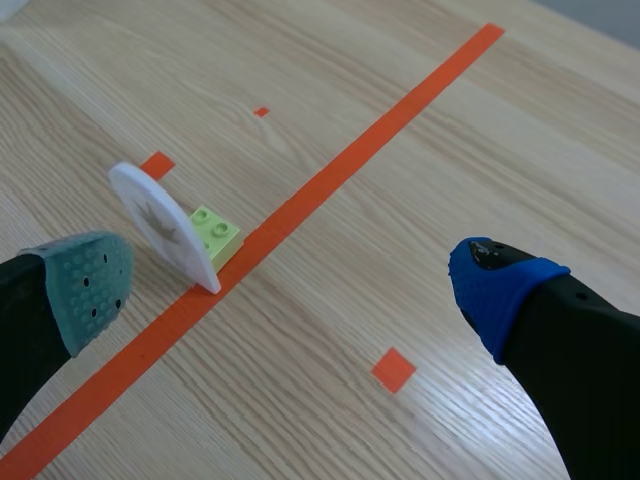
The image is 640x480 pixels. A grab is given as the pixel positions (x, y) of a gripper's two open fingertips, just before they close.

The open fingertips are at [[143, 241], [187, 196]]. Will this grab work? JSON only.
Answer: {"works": true}

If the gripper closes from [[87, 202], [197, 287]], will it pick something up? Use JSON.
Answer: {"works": false, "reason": "slips"}

